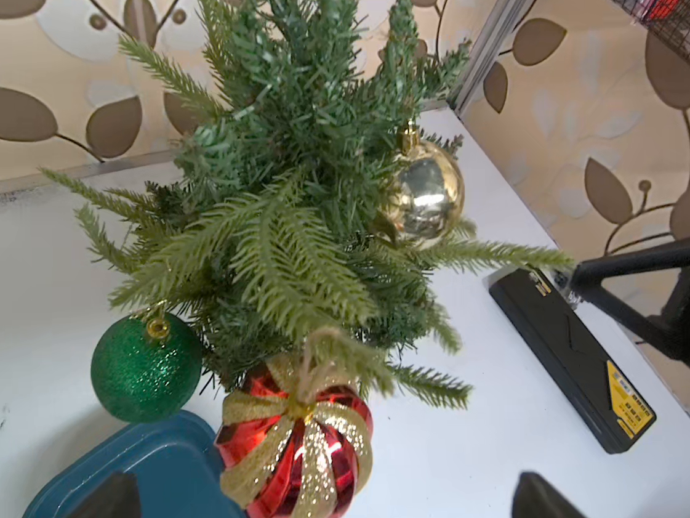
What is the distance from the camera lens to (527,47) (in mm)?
744

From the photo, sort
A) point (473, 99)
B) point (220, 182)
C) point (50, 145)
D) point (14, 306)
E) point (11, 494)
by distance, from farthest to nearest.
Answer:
point (473, 99) → point (50, 145) → point (14, 306) → point (11, 494) → point (220, 182)

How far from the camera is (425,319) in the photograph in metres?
0.239

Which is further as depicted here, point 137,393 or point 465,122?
point 465,122

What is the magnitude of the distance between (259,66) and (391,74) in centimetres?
5.9

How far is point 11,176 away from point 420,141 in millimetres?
568

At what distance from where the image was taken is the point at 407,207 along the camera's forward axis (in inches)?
8.84

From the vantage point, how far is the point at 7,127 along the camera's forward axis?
479 mm

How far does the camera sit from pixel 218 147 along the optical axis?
18.2cm

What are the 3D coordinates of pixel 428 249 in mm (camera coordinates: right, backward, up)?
(49, -251, 5)

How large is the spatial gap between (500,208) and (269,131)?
0.599 meters

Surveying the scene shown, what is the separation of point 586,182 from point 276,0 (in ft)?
2.215

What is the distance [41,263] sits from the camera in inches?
18.53

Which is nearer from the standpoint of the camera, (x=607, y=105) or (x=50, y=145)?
(x=50, y=145)

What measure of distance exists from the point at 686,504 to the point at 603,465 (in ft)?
0.370

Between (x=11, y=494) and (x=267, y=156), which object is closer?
(x=267, y=156)

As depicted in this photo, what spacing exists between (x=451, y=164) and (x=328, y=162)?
0.071m

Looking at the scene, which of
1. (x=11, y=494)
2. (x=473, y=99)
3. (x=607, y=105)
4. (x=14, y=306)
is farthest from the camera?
(x=473, y=99)

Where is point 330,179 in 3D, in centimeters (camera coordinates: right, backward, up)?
(-0.8, -21.4, 3.8)

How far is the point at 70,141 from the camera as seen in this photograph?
53.3cm

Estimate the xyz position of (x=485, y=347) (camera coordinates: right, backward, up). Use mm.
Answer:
(190, -571, -112)

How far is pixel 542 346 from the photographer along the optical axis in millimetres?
576

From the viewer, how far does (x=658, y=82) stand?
60.1 cm
